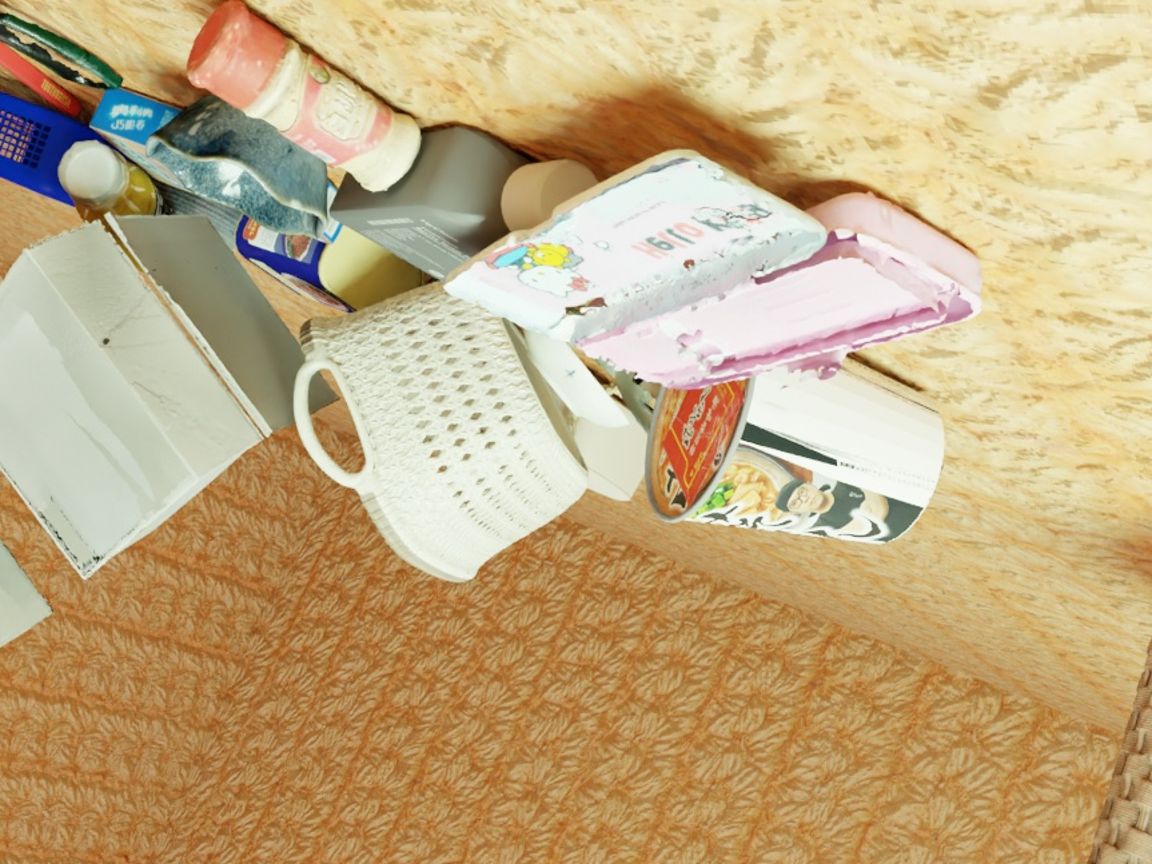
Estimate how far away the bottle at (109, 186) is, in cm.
85.1
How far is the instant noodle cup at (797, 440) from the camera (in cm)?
66.0
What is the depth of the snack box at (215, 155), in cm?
79.2
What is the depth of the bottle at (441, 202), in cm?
60.7
